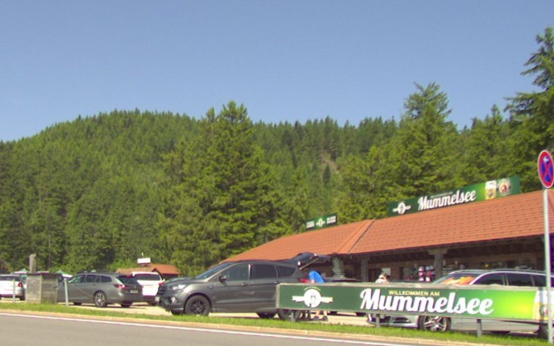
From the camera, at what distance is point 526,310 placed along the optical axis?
11293 millimetres

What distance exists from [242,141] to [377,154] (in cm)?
1640

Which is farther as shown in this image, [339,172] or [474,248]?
[339,172]

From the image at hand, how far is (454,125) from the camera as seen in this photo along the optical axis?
2874 inches

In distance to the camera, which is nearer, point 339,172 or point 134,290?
point 134,290

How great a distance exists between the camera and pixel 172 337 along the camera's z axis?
1080 centimetres

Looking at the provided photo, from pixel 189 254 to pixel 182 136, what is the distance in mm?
14926

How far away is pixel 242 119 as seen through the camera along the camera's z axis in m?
69.3

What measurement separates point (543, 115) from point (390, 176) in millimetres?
15887

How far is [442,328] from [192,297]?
254 inches

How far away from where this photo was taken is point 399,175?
73521mm

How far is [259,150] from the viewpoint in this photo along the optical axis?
2918 inches

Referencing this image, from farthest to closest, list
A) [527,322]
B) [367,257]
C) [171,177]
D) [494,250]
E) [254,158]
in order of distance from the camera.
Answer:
1. [171,177]
2. [254,158]
3. [367,257]
4. [494,250]
5. [527,322]

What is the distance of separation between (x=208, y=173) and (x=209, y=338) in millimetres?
57837

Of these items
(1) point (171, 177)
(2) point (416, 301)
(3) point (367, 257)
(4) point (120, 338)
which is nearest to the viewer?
(4) point (120, 338)

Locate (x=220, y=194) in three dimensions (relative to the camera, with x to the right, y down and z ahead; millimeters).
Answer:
(-6123, 2235, 67358)

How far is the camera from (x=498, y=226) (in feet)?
106

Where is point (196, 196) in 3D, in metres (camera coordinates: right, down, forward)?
(-8.47, 2.37, 65.50)

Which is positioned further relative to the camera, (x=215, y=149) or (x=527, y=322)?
(x=215, y=149)

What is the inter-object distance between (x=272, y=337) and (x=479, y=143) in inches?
2925

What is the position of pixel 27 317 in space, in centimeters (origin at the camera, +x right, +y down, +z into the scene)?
(-620, 349, 1447)

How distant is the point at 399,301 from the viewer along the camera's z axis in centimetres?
1219

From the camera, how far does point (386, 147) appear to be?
7650 cm
